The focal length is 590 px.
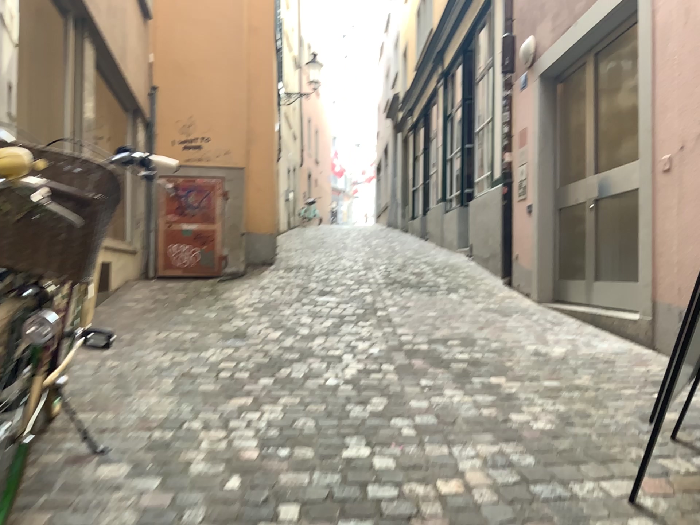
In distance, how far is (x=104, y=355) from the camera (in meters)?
3.40

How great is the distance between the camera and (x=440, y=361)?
11.5 ft

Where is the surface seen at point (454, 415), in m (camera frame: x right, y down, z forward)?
(0.49, 0.68, 2.59)

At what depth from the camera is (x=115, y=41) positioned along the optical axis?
4.89 meters

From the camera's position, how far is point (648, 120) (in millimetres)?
3744

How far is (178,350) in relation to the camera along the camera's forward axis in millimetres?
3604

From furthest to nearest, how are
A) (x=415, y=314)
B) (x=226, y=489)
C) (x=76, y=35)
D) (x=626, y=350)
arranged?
1. (x=415, y=314)
2. (x=76, y=35)
3. (x=626, y=350)
4. (x=226, y=489)

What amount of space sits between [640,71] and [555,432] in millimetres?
2710

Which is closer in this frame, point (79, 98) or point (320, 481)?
point (320, 481)

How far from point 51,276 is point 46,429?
125 centimetres

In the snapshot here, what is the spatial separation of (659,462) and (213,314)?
3444 mm

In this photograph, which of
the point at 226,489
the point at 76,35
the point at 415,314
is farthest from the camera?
the point at 415,314

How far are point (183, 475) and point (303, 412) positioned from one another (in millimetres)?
717

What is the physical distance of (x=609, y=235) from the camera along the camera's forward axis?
441 centimetres

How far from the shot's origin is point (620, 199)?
4188 millimetres

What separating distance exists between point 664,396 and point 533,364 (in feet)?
4.84

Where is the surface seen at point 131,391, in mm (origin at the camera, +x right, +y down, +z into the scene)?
(-1022, 616, 2811)

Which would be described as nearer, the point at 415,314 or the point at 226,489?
the point at 226,489

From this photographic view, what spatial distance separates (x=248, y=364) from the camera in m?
3.36

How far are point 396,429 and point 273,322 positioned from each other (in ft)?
7.26

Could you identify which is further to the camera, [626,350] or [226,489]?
[626,350]

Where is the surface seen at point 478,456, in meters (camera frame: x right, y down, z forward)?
(0.50, 0.72, 2.16)

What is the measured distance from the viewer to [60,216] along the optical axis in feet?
4.46
